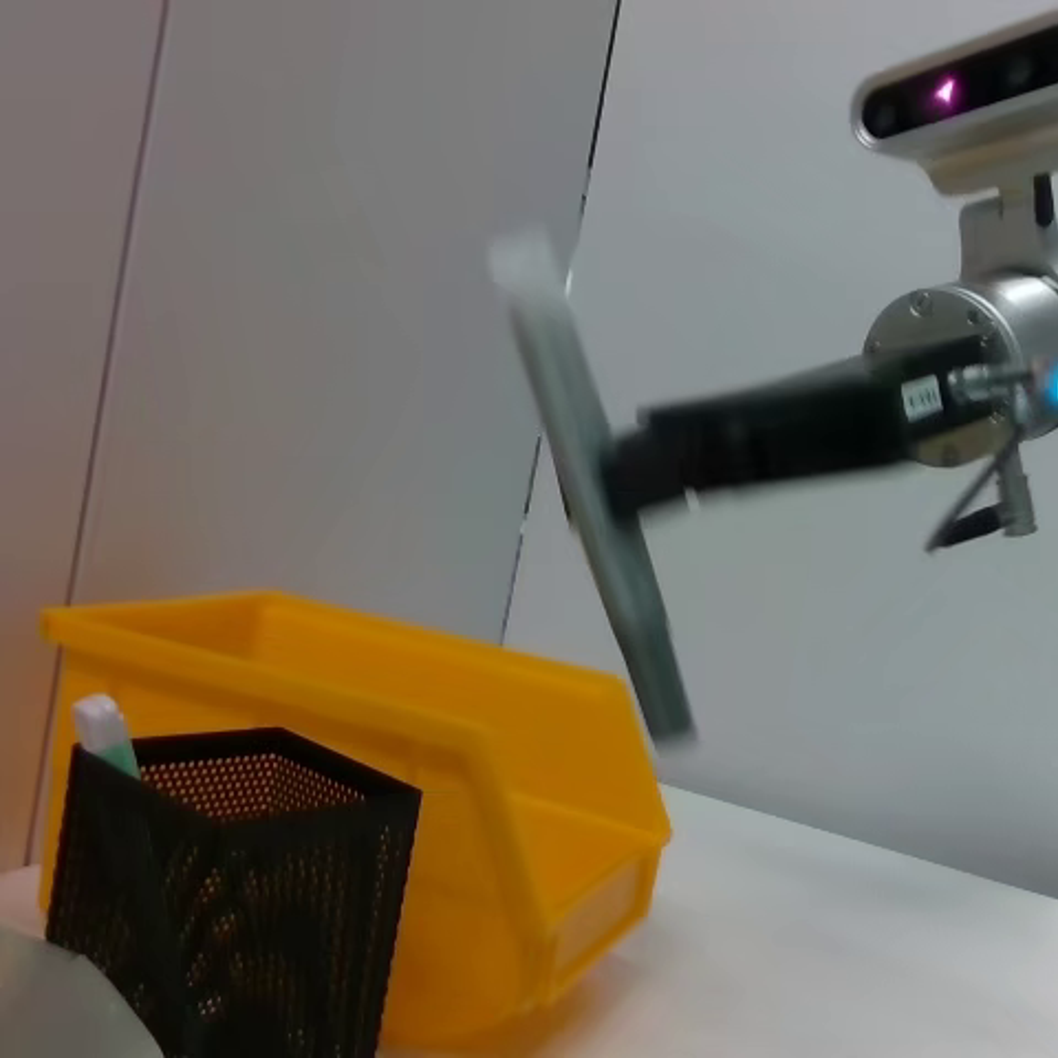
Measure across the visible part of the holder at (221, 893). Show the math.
Real size ≈ 9.7 cm
Edge pixels: (56, 868), (400, 919)
Apparent size = √((400 - 56)² + (919 - 868)²) = 348 px
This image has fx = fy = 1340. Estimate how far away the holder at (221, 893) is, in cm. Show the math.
Depth = focal length · real size / apparent size = 1340 · 9.7 / 348 = 37.4 cm
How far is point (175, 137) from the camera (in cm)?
56.6
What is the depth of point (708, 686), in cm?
91.1
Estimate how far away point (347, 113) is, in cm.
67.1
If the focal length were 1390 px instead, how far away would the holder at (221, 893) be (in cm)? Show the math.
Depth = focal length · real size / apparent size = 1390 · 9.7 / 348 = 38.7 cm
